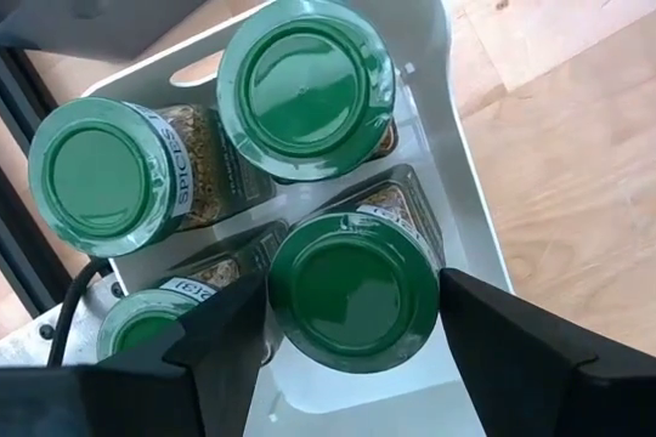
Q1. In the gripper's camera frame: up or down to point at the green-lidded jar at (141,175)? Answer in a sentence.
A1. Camera frame says up.

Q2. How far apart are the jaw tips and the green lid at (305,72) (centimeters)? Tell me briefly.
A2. Around 5.8 centimetres to the green lid at (305,72).

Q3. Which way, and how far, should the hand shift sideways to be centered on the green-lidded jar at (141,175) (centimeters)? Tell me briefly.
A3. 5.5 centimetres left or so.

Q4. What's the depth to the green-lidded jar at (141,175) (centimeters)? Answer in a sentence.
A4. It's roughly 10.3 centimetres from the lens.

